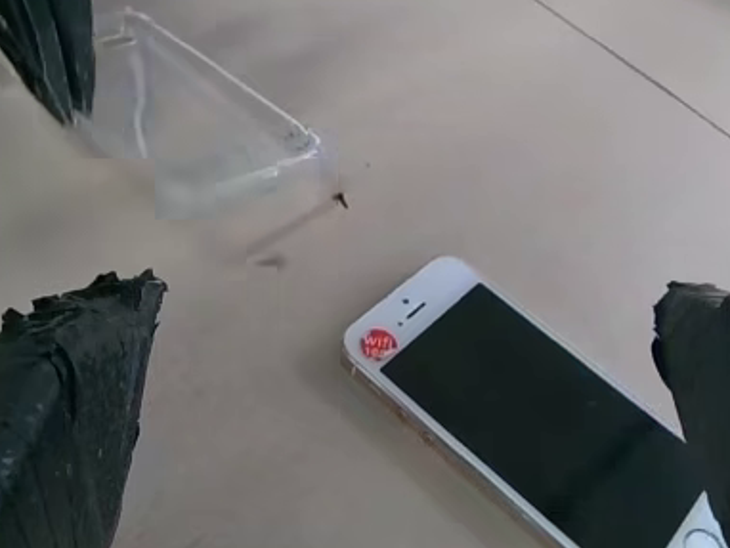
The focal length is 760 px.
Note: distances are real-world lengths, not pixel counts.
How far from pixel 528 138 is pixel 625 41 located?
10.1 centimetres

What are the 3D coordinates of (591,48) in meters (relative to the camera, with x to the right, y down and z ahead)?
(0.103, -0.103, 0.345)

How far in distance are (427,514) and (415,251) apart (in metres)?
0.09

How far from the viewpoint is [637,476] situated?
0.21 m

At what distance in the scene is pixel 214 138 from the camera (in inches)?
10.41

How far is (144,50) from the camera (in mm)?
286

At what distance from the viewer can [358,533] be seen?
19.2cm

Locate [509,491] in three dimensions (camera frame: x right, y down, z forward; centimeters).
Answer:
(3.7, 5.7, 20.0)

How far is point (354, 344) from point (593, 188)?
4.70 inches

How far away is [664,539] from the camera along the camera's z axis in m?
0.20

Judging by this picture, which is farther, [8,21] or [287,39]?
[287,39]

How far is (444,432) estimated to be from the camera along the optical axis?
8.16 inches

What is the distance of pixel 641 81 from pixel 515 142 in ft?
0.28

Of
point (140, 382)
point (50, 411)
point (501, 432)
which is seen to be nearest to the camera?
point (50, 411)

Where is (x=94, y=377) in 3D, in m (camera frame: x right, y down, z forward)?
(-0.028, 0.011, 0.077)

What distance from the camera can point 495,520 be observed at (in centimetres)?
20.1

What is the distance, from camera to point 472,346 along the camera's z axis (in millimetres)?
225

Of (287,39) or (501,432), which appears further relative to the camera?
(287,39)

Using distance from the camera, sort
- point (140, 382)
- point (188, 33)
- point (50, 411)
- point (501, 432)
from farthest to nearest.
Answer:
point (188, 33) → point (501, 432) → point (140, 382) → point (50, 411)

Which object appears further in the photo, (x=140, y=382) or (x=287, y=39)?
(x=287, y=39)

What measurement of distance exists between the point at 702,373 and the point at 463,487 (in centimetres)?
12.3

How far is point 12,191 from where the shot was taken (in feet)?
0.78

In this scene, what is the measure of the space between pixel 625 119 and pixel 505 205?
8.4 cm
